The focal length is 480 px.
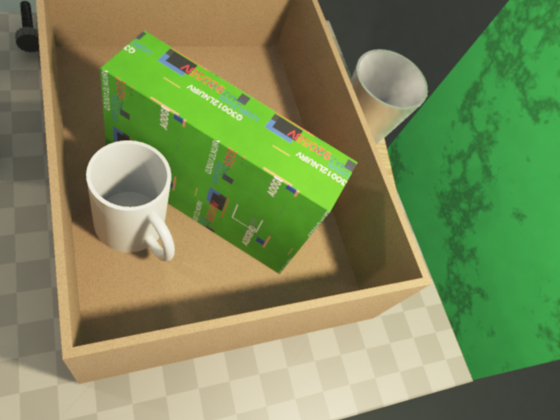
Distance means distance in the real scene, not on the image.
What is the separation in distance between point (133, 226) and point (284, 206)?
139 mm

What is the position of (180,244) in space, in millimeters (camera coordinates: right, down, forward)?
(-104, 36, 502)

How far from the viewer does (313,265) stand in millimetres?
532

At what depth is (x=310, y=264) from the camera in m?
0.532

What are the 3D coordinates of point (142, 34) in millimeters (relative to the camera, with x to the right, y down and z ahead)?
(-120, -155, 417)

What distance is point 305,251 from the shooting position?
538mm

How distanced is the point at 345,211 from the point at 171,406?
269mm

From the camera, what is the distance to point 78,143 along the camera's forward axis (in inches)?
20.54

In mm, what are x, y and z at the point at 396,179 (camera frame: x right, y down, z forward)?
(286, -76, 1180)

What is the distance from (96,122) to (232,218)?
20.6 cm

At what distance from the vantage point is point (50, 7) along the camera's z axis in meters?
0.522

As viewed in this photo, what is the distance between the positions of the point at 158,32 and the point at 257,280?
335mm

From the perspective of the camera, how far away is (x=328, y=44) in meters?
0.533

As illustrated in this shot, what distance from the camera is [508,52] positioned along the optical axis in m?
0.830

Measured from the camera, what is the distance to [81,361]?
338mm

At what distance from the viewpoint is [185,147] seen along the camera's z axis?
0.418 meters

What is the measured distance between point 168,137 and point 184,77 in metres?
0.054

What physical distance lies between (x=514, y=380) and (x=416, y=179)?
629 millimetres
